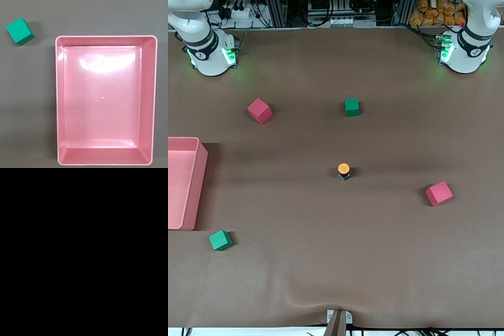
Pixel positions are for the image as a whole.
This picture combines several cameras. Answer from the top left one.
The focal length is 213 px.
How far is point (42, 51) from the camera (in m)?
0.600
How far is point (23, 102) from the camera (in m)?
0.622
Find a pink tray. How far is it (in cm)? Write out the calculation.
Pixel: (152, 97)
Endpoints: (106, 36), (106, 165)
Apparent size = 165 - 36 = 129 px
Actual size ≈ 32.2 cm
Depth = focal length * actual size / apparent size = 213 * 32.2 / 129 = 53.2 cm
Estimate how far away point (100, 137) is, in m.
0.630
